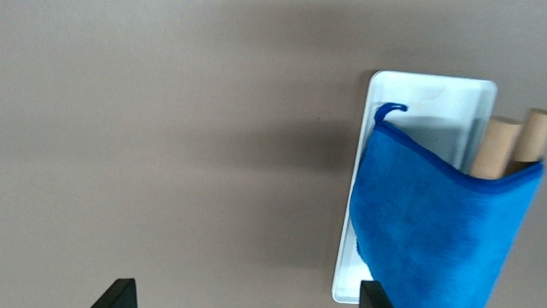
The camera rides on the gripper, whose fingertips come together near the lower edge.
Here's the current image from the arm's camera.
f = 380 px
The distance from the fingertips to the towel seen at (441, 230) is 5.6 inches.
